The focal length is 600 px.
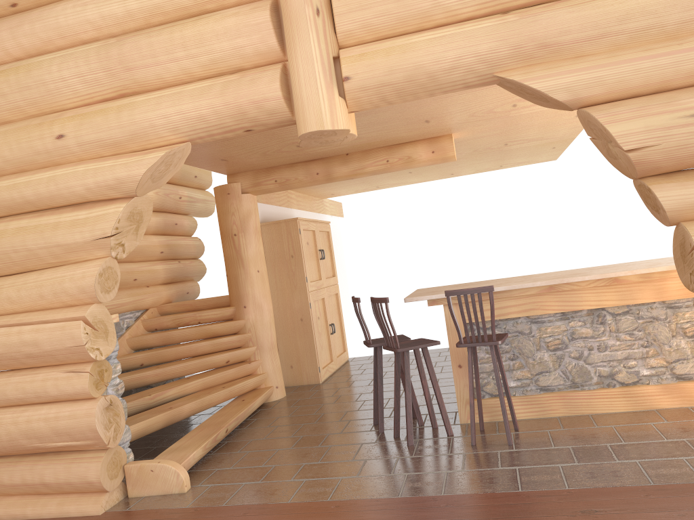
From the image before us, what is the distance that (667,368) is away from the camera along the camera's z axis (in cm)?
536

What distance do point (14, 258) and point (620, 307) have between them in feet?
17.1

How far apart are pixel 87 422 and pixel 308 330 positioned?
425 cm

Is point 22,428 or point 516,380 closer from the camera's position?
point 22,428

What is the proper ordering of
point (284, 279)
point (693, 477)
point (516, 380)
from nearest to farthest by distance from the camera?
point (693, 477) → point (516, 380) → point (284, 279)

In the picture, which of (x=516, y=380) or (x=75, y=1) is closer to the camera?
(x=75, y=1)

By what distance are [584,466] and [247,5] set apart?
4.09 m

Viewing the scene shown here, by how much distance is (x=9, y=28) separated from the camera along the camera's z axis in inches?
189

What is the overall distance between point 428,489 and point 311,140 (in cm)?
264

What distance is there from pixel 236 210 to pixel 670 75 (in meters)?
5.43

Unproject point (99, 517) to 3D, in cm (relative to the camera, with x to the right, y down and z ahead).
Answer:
(-189, 197, 460)

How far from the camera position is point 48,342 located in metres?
4.69

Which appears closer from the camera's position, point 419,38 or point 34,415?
point 419,38

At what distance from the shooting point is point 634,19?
3.74 m

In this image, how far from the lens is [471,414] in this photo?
506 cm

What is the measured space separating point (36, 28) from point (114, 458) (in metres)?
3.49

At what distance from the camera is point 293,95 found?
4216 mm

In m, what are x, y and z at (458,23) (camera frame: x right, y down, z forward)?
(0.76, -1.61, 4.08)

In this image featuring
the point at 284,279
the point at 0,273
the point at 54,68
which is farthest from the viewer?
the point at 284,279

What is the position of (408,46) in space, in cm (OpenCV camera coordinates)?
(41, -145, 406)

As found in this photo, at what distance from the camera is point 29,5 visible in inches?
193

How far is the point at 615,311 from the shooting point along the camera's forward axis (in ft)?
17.7

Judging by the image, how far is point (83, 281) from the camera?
15.6 ft
